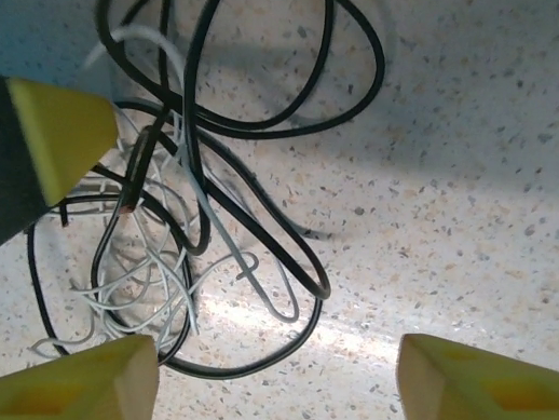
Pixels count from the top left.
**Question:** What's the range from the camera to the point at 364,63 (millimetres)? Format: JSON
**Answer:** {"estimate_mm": 161}

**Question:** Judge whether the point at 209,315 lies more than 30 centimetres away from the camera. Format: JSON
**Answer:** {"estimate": false}

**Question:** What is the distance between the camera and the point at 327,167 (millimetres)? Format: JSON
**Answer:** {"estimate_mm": 171}

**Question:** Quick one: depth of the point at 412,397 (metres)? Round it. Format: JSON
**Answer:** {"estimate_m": 0.09}

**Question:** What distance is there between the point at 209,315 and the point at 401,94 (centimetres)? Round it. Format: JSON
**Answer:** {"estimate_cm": 13}

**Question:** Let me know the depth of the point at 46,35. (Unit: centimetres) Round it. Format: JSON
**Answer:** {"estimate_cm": 19}

